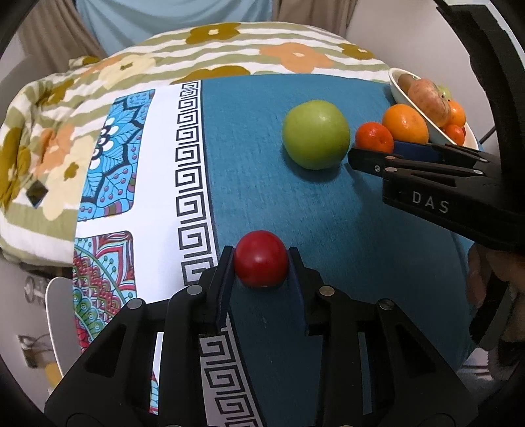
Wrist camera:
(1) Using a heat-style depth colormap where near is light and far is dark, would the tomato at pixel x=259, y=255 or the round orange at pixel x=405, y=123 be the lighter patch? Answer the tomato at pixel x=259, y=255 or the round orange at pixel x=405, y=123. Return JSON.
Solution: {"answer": "the tomato"}
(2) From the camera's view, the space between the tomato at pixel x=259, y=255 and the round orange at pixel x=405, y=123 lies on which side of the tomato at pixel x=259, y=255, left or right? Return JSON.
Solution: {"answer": "right"}
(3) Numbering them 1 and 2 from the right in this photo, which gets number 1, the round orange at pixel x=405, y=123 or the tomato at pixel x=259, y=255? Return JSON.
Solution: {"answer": "the round orange"}
